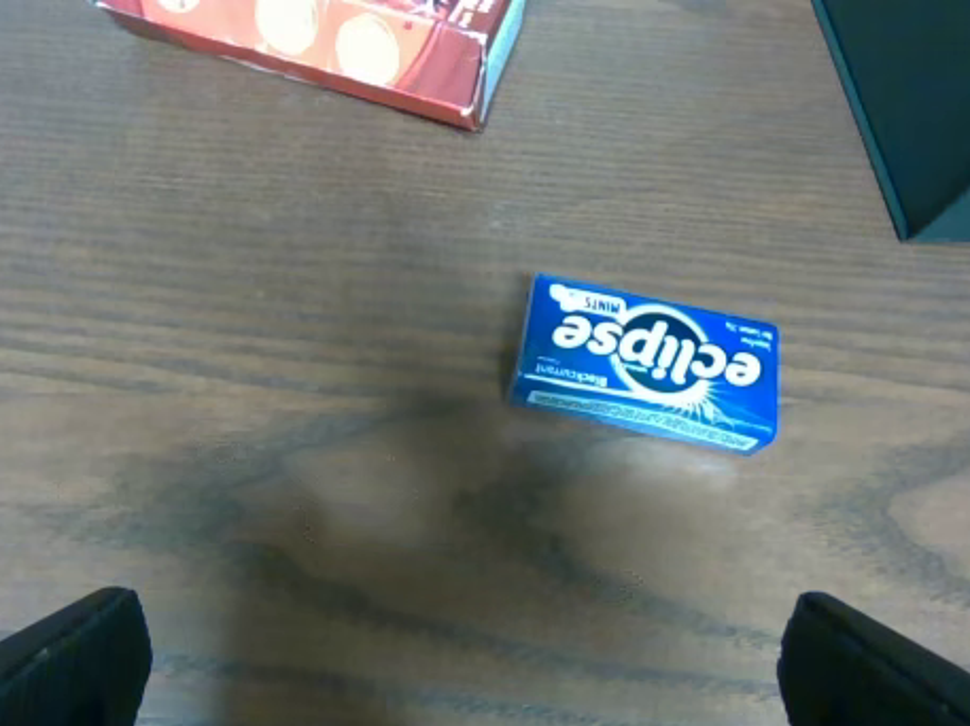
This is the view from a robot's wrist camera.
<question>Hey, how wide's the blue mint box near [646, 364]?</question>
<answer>Probably around 4cm.</answer>
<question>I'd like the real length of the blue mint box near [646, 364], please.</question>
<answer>I'd guess 8cm.</answer>
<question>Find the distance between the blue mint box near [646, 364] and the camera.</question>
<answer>Close to 20cm.</answer>
